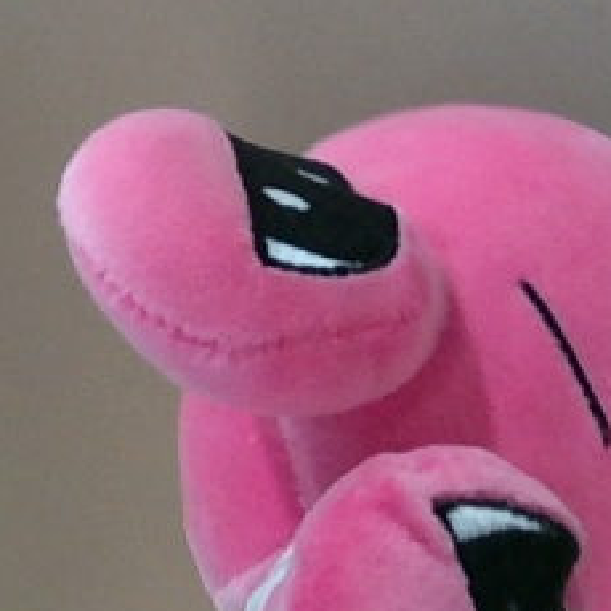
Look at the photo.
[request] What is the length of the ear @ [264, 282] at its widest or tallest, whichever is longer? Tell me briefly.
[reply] It comes to about 6.2cm.
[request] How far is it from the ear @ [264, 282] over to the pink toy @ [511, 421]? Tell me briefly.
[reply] About 5.3cm apart.
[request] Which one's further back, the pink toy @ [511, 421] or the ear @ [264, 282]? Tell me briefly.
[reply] Looks like the pink toy.
